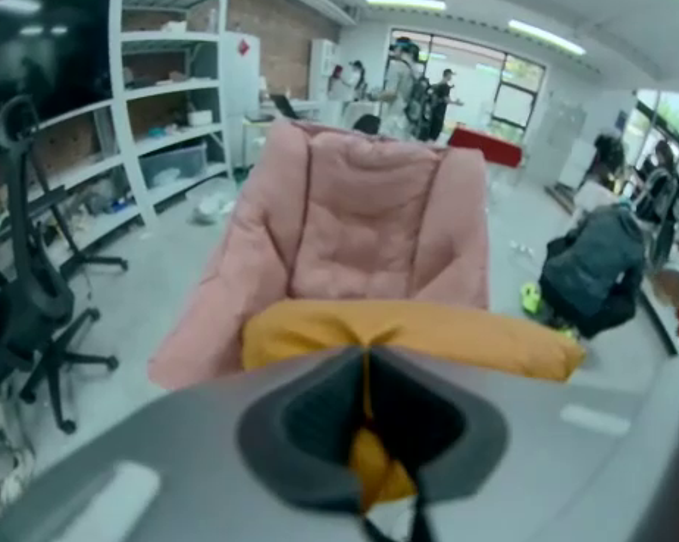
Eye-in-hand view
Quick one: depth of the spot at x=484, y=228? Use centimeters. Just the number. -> 46.5
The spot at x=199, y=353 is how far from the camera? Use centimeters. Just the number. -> 37.1
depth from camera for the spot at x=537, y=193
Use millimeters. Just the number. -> 3014
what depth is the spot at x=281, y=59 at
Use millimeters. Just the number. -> 2583
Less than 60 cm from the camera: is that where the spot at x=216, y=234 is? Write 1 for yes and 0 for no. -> 0
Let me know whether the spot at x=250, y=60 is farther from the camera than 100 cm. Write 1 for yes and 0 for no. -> 1
